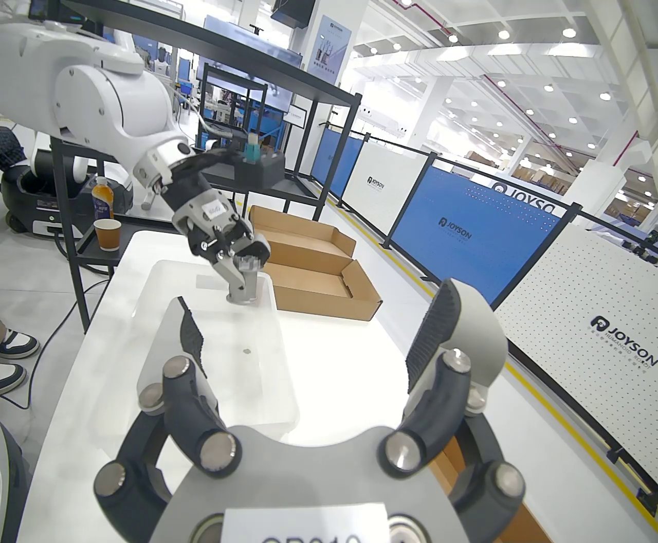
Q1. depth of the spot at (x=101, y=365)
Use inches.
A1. approximately 12.4 inches

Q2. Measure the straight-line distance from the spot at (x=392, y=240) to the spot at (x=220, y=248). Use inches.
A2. approximately 115.0 inches

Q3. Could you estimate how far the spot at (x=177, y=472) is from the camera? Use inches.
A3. approximately 9.9 inches

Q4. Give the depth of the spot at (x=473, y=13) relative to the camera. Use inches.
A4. approximately 107.1 inches

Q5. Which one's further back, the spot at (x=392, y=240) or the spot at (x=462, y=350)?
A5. the spot at (x=392, y=240)

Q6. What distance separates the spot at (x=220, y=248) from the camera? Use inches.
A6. approximately 12.3 inches

